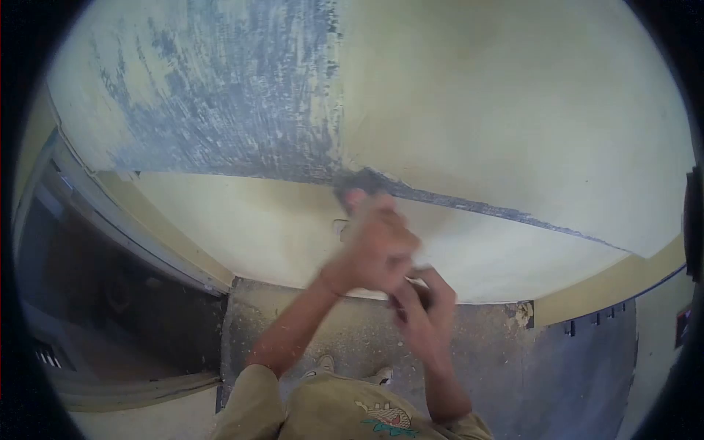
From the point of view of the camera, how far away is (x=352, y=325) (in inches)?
53.78

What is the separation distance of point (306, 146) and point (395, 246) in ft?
0.458

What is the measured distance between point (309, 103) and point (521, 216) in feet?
1.089

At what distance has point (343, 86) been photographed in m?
0.158

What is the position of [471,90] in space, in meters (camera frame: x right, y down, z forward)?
(0.100, -0.117, 0.154)

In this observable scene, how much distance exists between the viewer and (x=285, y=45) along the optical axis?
124 millimetres

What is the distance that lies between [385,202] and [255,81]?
7.17 inches

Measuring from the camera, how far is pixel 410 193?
0.281 metres

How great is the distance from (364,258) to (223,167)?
0.724ft

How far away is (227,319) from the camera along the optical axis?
49.67 inches

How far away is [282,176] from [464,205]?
0.243m

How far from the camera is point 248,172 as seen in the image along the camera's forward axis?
10.51 inches

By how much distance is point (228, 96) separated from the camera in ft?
0.536

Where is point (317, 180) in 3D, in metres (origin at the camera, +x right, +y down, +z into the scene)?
(-0.050, -0.054, 0.275)

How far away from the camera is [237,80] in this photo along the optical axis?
0.148 metres

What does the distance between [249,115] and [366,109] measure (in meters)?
0.114

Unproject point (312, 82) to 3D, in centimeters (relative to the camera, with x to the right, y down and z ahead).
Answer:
(-3.7, -11.5, 15.6)

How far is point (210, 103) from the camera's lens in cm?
16.7
